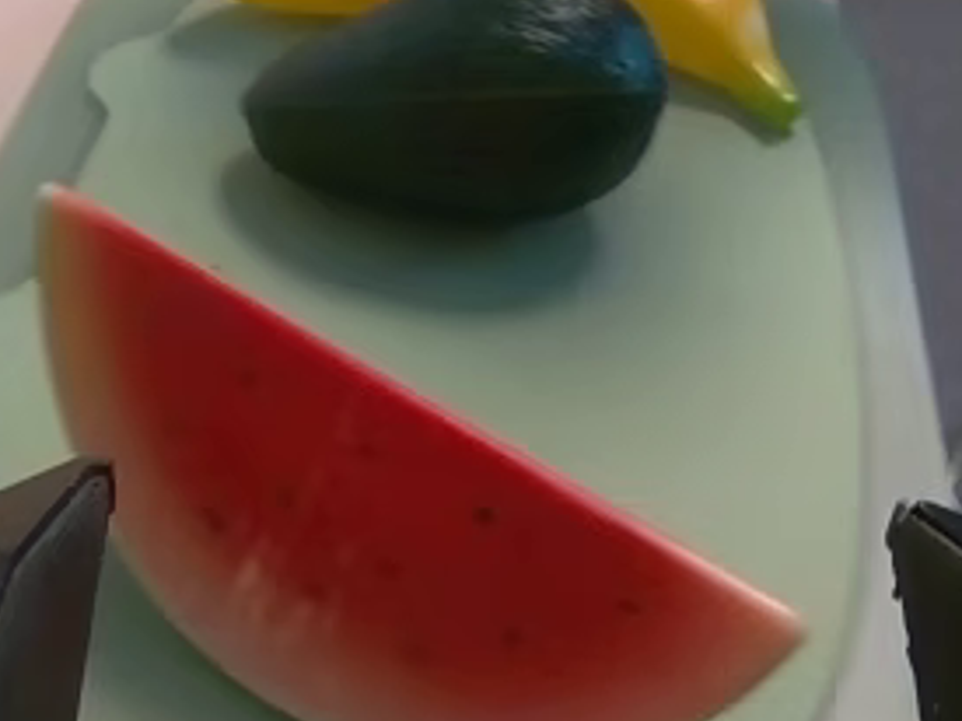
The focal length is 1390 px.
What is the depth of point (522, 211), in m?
0.285
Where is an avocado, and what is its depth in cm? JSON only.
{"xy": [501, 92], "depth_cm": 26.5}
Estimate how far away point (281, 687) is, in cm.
20.3
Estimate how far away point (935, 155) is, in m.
1.715
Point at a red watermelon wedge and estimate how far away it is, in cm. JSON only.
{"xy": [369, 558], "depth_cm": 18.8}
